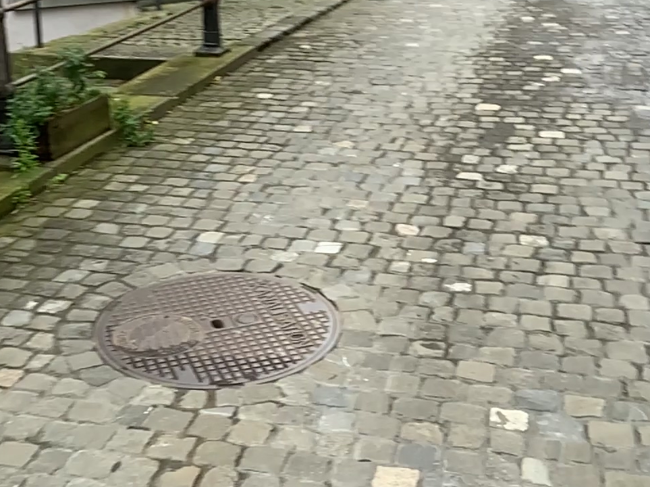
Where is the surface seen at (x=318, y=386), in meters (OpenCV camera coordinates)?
(-0.02, 0.36, 2.77)

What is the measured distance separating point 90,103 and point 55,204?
0.82 metres

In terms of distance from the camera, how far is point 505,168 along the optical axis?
4177 mm

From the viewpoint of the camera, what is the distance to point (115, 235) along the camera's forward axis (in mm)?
3676

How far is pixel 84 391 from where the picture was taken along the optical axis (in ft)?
9.04

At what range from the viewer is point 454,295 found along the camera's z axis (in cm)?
323

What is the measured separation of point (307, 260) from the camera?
3.47 meters

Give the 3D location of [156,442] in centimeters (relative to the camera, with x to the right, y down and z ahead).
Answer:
(-40, 47, 255)

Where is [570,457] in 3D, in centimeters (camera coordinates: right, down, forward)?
(54, 47, 248)

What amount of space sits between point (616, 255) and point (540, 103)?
161 cm

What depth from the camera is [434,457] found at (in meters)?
2.49

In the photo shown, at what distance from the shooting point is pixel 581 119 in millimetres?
4704

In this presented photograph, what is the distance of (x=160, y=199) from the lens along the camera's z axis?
13.0 feet

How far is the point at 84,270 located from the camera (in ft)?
11.2
